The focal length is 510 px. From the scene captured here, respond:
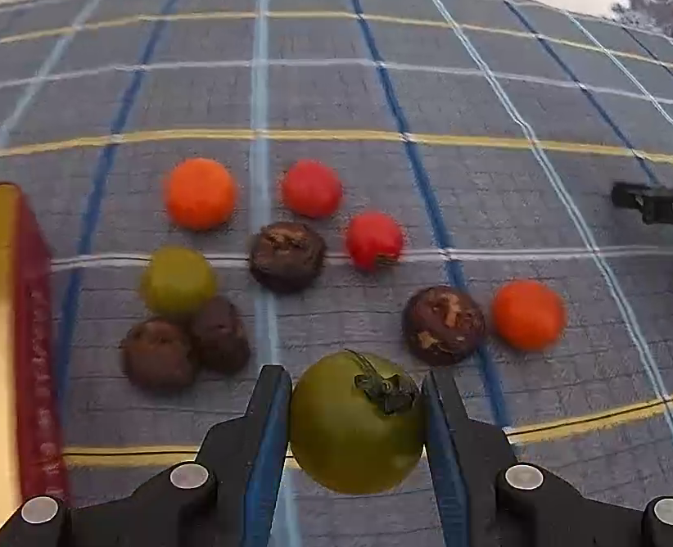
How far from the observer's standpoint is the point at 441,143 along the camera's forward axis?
1.137 feet

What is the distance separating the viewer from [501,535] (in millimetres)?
66

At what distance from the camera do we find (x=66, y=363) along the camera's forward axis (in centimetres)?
21.8

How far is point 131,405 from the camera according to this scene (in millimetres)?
209

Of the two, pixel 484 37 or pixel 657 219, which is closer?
pixel 657 219

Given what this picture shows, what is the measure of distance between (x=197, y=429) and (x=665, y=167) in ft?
1.362

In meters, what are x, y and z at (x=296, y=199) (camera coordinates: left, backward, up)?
(0.022, -0.275, 0.041)

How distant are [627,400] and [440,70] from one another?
1.050 ft

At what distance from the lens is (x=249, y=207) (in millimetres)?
291

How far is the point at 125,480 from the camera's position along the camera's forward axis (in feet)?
0.613

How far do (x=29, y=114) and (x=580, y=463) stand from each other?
1.459 ft

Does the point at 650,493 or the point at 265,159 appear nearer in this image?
the point at 650,493

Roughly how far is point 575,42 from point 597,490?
0.521m

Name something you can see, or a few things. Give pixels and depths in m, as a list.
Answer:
- green tomato (355, 426): 0.105 m

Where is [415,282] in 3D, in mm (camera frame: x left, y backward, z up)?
(-42, -267, -5)

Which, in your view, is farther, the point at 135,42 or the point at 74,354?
the point at 135,42

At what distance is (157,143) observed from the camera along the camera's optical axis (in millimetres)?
321

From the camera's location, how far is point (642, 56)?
0.527 m
